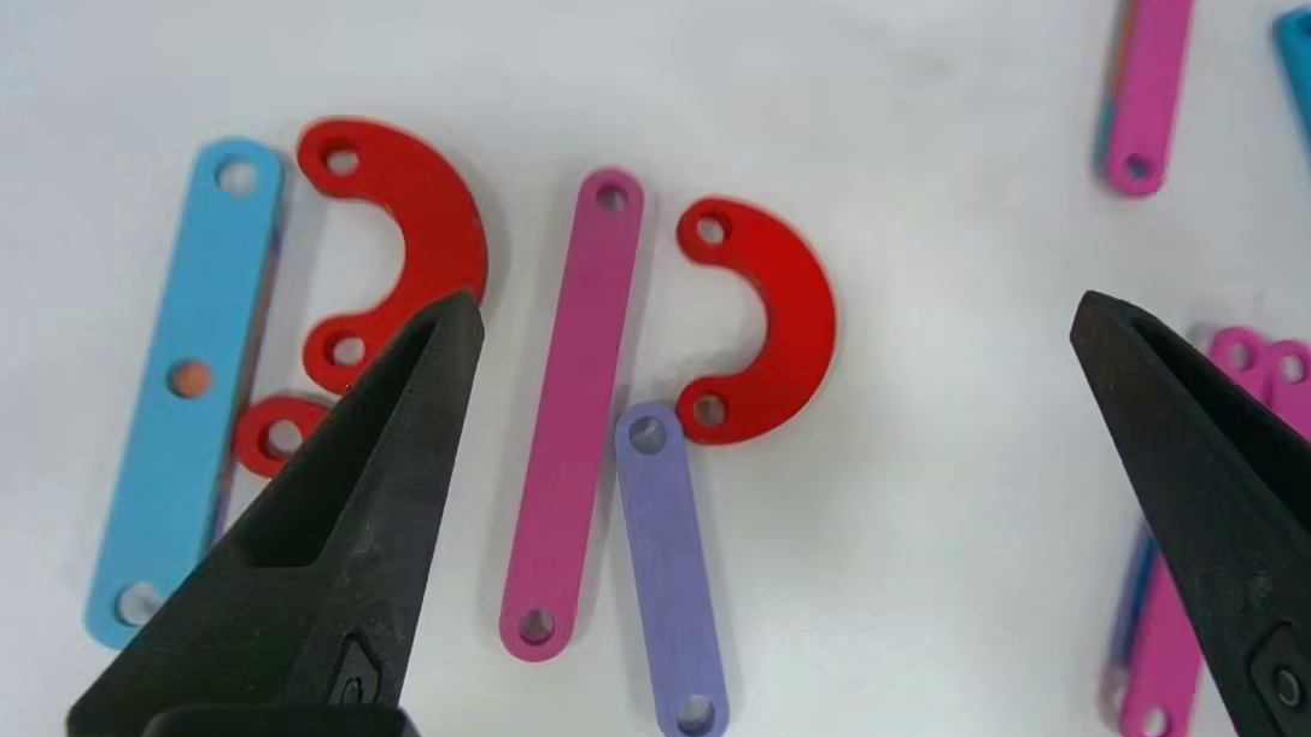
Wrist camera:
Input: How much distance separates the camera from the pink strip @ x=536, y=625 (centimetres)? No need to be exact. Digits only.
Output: 19
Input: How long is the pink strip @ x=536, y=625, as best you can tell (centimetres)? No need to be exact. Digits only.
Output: 13
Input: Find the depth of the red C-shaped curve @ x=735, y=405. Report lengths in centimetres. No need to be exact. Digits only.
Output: 21
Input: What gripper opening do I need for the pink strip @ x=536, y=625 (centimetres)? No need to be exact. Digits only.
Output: 2
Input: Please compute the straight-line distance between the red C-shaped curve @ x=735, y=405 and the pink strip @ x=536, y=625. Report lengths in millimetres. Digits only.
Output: 75
